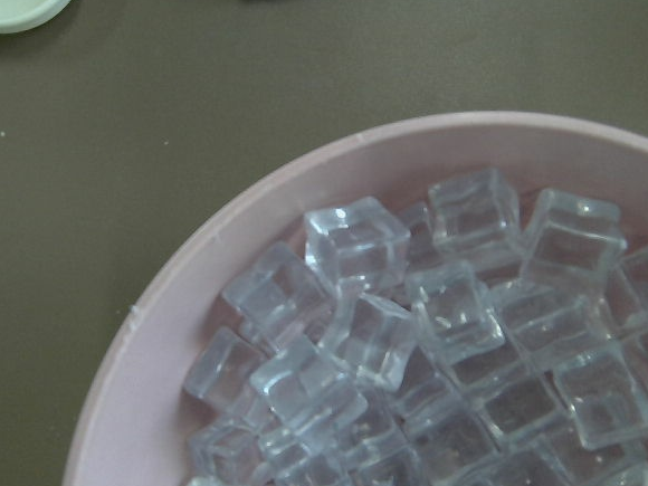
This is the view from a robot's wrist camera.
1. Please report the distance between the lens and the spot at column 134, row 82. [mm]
Around 235 millimetres
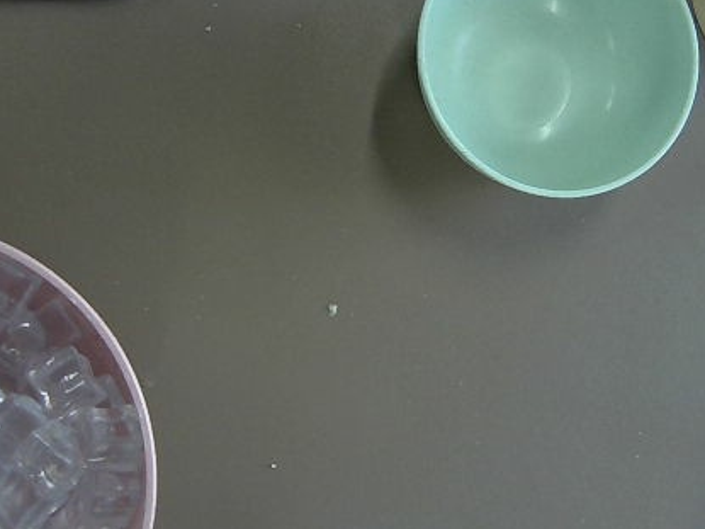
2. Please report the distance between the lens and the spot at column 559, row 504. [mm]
Around 417 millimetres
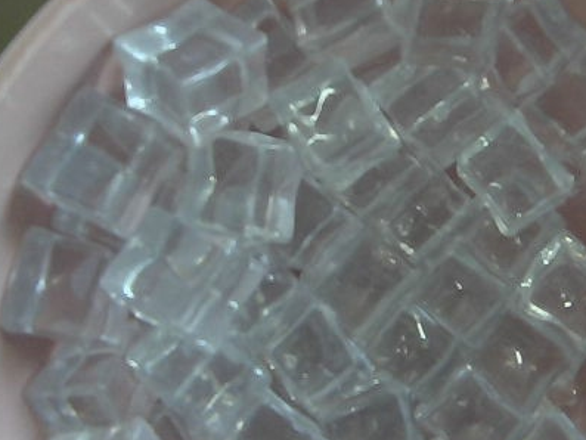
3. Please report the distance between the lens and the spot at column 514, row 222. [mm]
Around 186 millimetres
